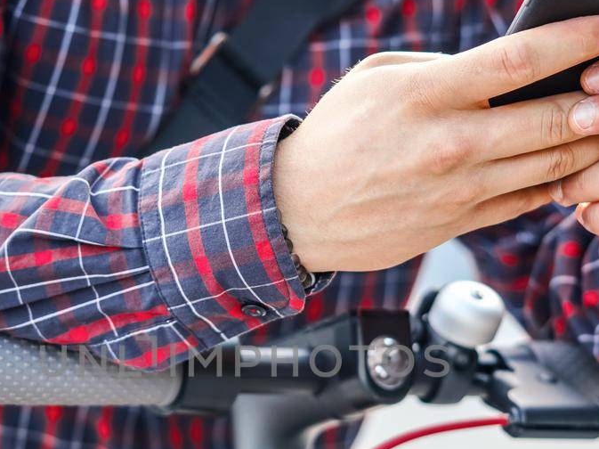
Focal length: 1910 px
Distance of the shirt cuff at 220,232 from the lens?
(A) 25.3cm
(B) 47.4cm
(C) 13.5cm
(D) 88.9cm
D

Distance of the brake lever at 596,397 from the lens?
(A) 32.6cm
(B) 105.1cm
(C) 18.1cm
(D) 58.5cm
B

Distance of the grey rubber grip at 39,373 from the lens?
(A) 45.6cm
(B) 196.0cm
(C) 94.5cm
C

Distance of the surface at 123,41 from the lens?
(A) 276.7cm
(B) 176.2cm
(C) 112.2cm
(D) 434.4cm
C

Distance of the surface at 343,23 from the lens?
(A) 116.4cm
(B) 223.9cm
A

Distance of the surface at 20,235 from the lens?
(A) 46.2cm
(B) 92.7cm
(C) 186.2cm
B

